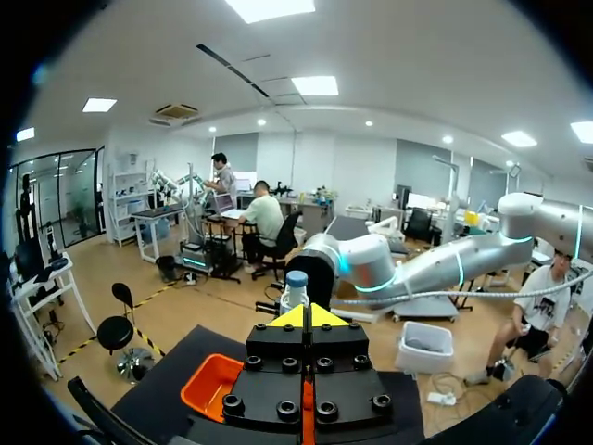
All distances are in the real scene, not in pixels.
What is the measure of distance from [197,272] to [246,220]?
103.0 centimetres

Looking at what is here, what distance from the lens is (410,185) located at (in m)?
4.49

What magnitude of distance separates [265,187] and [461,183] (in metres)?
5.14

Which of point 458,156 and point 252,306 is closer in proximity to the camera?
point 252,306

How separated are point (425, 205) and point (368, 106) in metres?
2.80

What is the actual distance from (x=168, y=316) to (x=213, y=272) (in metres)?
0.92

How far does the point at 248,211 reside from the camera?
82.82 inches

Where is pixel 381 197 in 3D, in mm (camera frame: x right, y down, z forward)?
(1930, -881, 4723)

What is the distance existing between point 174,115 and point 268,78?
2.31 meters

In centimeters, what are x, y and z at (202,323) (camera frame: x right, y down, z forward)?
(-93.4, 82.9, 146.7)

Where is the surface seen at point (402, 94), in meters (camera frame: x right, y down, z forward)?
(1.389, -1.972, 2.058)

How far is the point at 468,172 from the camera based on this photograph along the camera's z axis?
12.787ft

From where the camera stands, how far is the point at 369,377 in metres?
0.06

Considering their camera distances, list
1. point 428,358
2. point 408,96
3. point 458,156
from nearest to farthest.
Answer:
point 428,358 < point 408,96 < point 458,156

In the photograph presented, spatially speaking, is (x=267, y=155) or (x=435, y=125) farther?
(x=267, y=155)

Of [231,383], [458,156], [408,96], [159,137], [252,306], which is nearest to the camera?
[231,383]

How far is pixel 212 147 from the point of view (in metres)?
5.52

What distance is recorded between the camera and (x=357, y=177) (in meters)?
4.72

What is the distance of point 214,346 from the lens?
0.46 metres

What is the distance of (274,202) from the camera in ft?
7.29

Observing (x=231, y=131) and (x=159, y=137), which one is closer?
(x=159, y=137)

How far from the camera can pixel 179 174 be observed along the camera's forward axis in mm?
4449

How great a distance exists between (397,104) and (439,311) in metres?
3.04
